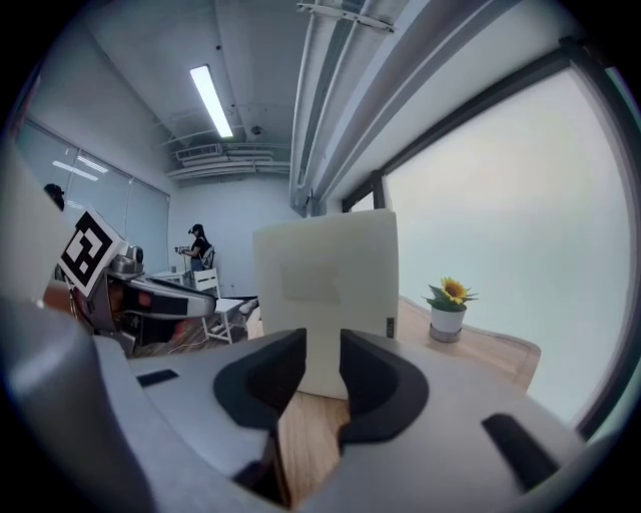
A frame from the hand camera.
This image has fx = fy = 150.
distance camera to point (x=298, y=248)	21.9 cm
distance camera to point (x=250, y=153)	252.6 cm
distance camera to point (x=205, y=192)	274.3 cm
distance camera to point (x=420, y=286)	103.8 cm
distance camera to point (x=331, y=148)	135.6 cm
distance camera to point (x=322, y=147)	128.3 cm
